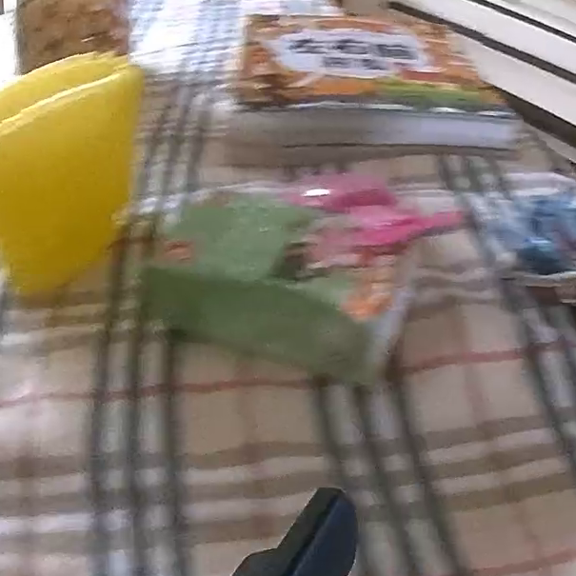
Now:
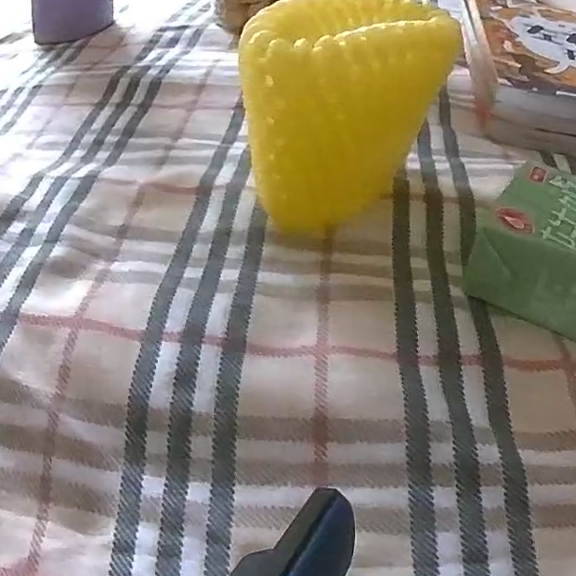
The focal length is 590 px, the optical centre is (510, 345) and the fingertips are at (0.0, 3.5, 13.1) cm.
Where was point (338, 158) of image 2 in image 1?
[46, 222]
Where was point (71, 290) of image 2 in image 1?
out of view
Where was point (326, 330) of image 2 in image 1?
[42, 380]
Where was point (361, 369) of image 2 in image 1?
[62, 412]
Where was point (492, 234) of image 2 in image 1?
[153, 269]
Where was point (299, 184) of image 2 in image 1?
[20, 251]
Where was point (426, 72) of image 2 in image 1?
[109, 125]
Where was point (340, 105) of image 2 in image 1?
[33, 174]
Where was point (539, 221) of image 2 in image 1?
[205, 246]
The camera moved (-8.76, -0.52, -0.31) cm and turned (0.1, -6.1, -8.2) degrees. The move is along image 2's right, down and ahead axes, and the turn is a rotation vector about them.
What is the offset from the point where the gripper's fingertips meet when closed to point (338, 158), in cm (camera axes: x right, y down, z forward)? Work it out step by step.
Same point in image 1: (46, 222)
Lens distortion: too large to triangulate
Depth ≈ 17.7 cm
Right of the camera ≈ -5.5 cm
Down from the camera ≈ -6.0 cm
Offset = (right, down, depth) - fingertips = (-5.5, -6.0, 17.7) - (0.0, 3.5, 13.1) = (-5.5, -9.5, 4.6) cm
Would closing now pinch that exact spot? no
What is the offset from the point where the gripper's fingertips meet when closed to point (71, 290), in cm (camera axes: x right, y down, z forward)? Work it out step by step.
Same point in image 1: out of view, so can't triangulate
Depth ≈ 14.9 cm
Right of the camera ≈ -14.0 cm
Down from the camera ≈ -1.7 cm
Offset = (right, down, depth) - fingertips = (-14.0, -1.7, 14.9) - (0.0, 3.5, 13.1) = (-14.0, -5.2, 1.8) cm
Would closing now pinch that exact spot? no
